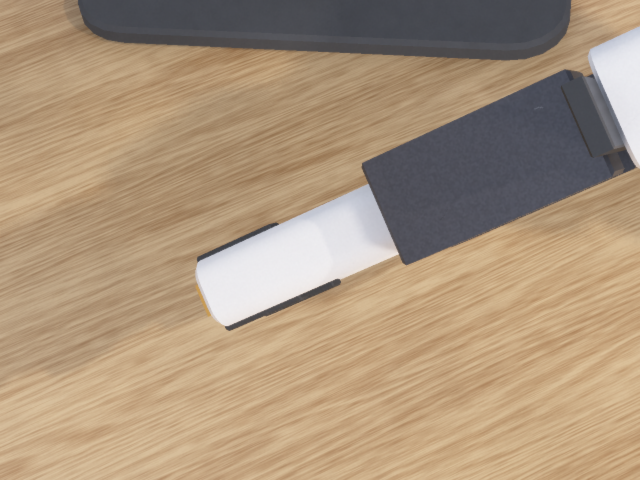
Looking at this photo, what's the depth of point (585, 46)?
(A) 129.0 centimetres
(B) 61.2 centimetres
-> (B) 61.2 centimetres
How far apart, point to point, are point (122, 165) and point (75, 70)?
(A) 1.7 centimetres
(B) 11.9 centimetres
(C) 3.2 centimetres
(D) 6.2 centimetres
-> (D) 6.2 centimetres
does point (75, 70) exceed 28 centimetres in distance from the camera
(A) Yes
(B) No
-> (A) Yes
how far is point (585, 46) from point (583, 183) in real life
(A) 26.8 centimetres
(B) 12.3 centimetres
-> (A) 26.8 centimetres
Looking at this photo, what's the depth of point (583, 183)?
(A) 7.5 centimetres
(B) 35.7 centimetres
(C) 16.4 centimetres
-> (B) 35.7 centimetres
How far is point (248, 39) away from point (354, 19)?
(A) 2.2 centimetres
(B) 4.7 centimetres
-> (B) 4.7 centimetres
